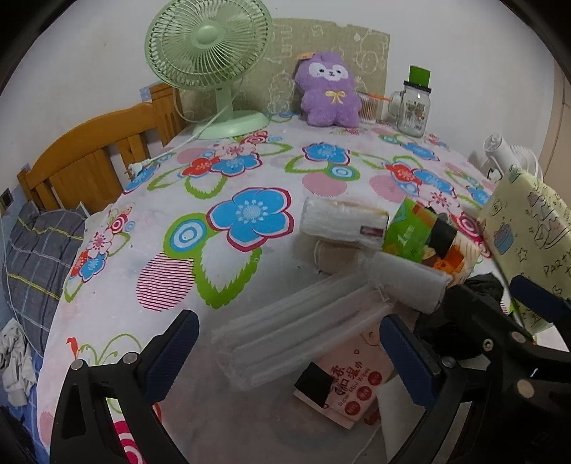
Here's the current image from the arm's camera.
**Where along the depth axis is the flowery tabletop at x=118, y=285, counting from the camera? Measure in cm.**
It's 15.3cm away.

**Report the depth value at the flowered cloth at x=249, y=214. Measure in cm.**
Around 21.2cm.

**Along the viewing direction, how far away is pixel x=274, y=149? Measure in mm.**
Somewhere near 324mm.

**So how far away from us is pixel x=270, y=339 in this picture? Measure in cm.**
Roughly 13.0cm from the viewpoint.

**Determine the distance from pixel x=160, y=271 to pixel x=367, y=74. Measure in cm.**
Just about 64.3cm.

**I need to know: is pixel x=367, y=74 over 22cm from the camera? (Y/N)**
Y

